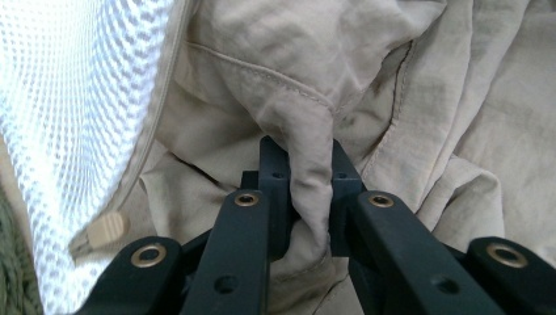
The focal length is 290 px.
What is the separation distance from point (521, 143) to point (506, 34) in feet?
0.17

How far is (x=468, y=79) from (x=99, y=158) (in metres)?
0.16

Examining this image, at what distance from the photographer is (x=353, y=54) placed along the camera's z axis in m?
0.08

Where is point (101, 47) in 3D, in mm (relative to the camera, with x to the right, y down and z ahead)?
(-62, -38, 99)

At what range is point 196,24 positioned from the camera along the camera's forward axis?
7.7cm

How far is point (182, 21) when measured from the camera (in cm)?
7.5

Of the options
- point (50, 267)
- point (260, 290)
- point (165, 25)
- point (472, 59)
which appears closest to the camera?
point (260, 290)

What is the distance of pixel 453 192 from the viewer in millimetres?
113

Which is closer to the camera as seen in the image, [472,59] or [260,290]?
[260,290]

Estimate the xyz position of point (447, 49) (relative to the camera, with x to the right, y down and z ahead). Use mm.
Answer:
(71, -46, 119)

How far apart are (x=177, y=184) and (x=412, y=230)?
3.05 inches

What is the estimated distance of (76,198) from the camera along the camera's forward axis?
105 millimetres

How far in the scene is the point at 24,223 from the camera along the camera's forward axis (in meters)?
0.13

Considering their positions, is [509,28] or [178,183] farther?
[509,28]

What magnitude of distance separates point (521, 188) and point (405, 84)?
69 millimetres

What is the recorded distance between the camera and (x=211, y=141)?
4.00 inches

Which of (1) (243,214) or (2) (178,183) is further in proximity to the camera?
(2) (178,183)

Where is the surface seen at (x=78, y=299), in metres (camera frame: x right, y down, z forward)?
(-0.059, 0.042, 0.083)

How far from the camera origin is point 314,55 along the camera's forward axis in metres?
0.07

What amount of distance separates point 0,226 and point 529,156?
0.24m

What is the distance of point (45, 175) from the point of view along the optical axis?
0.12 metres

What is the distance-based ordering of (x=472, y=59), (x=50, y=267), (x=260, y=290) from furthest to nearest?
(x=472, y=59) → (x=50, y=267) → (x=260, y=290)

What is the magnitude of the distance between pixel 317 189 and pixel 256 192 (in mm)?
17
